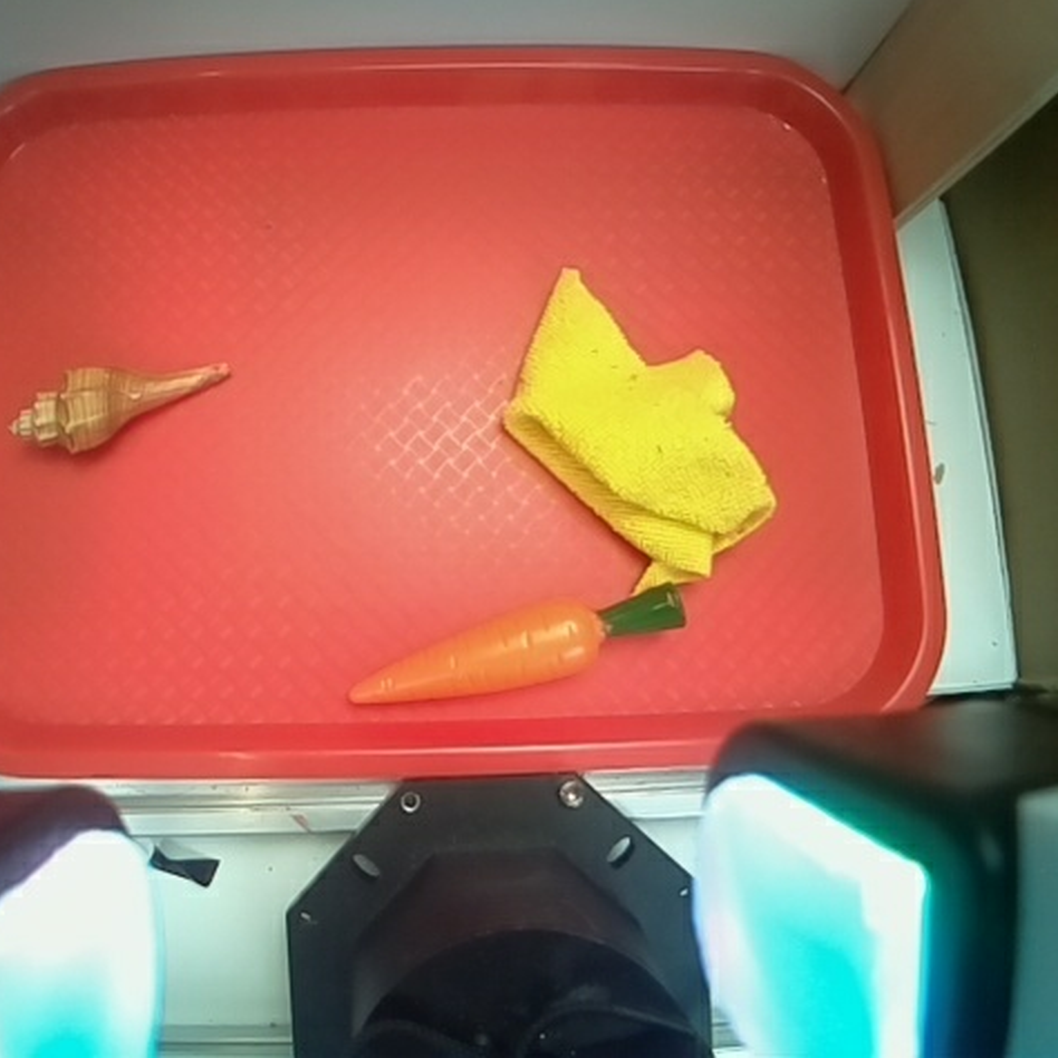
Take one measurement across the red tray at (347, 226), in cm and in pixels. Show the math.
True size ≈ 29.8 cm
Opposite edges: (410, 51), (423, 774)
Size in the image = √((423 − 410)² + (774 − 51)²) = 723 px
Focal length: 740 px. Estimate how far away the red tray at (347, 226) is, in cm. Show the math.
Depth = focal length × true size ÷ size in the image = 740 × 29.8 ÷ 723 = 30.5 cm
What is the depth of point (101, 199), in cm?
30.9
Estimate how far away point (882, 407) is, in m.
0.29
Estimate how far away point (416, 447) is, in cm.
29.8
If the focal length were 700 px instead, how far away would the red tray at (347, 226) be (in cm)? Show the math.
Depth = focal length × true size ÷ size in the image = 700 × 29.8 ÷ 723 = 28.9 cm
